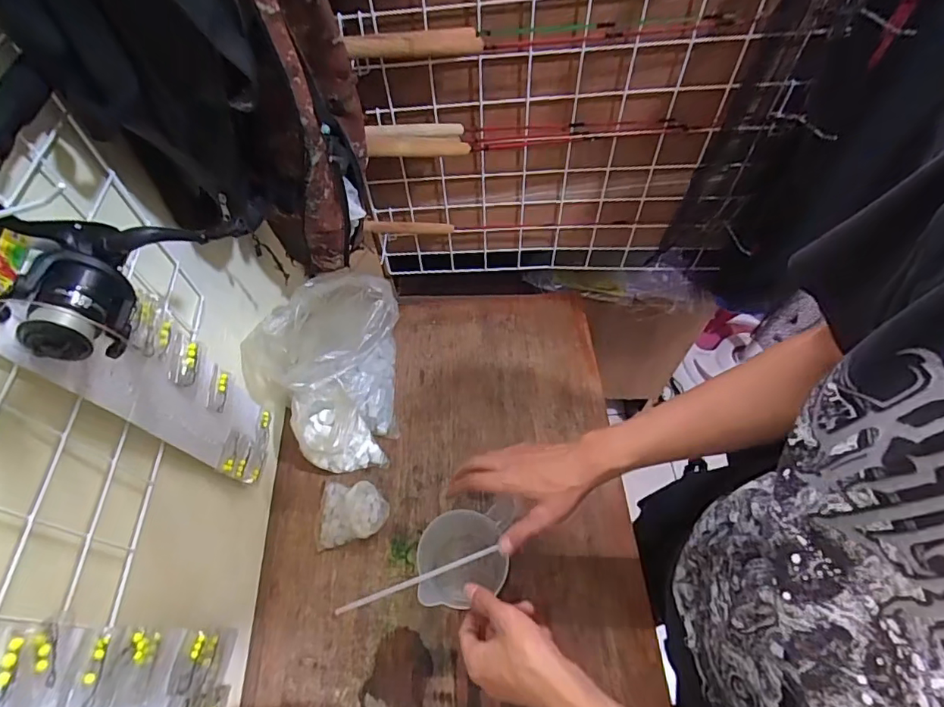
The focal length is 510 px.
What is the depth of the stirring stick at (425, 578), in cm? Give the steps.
Endpoints: (333, 613), (501, 547)
Real size ≈ 20.3 cm
Size in pixels = √((501 - 333)² + (613 - 547)²) = 180 px
Distance = focal length · real size / size in pixels = 510 · 20.3 / 180 = 57.5 cm
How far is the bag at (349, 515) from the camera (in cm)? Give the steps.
Endpoints: (320, 514), (389, 514)
Real size ≈ 9.6 cm
Size in pixels = 389 - 320 = 69 px
Distance = focal length · real size / size in pixels = 510 · 9.6 / 69 = 71.0 cm
